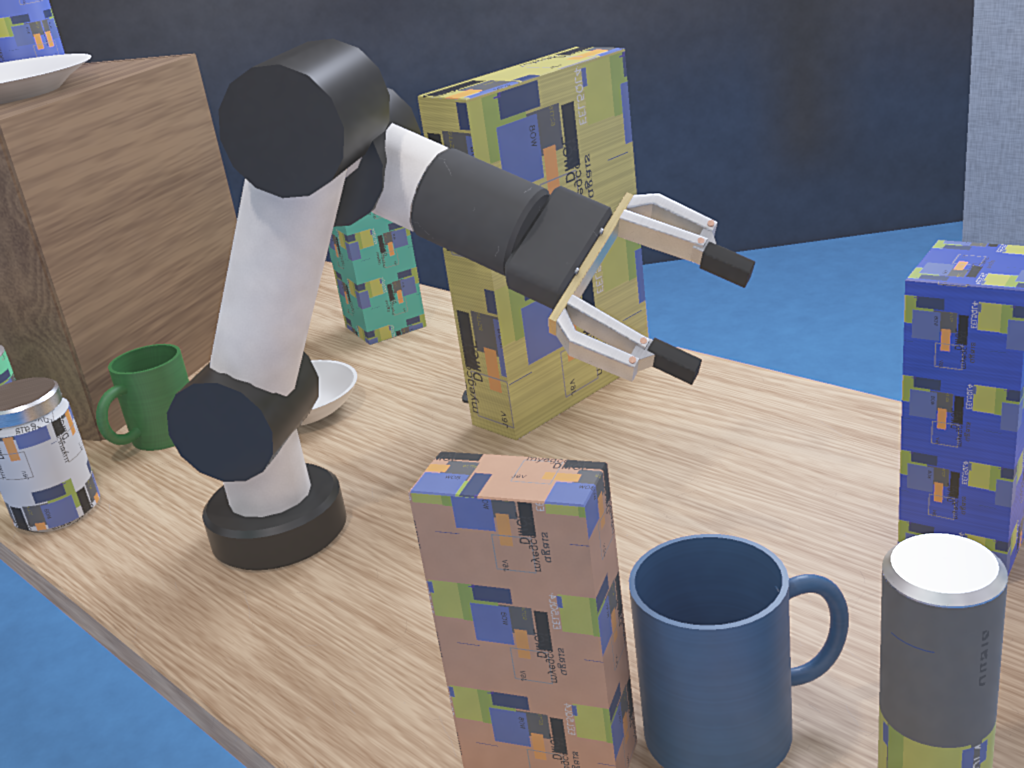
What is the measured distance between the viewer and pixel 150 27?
3.045 metres

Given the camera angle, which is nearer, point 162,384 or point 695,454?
point 695,454

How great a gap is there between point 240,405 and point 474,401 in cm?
25.5

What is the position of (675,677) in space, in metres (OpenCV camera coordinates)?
(0.081, 0.146, 0.538)

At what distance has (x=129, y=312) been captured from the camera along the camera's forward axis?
1.057 m

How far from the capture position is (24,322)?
994mm

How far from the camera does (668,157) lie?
3259 millimetres

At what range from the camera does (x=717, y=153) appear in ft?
10.693

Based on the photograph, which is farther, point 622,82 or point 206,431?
point 622,82

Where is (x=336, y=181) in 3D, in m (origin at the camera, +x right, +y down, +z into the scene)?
(-0.112, -0.129, 0.687)

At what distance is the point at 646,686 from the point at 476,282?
0.407 m

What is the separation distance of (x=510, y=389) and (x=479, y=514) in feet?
1.310

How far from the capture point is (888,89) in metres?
3.196

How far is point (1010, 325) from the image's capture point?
0.601 metres

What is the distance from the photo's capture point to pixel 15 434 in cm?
84.4

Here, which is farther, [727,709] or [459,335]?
[459,335]

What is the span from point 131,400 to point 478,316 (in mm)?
335

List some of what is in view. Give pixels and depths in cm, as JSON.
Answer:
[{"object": "box", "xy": [527, 609], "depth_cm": 52.5}, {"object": "jar", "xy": [42, 458], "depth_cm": 85.9}]
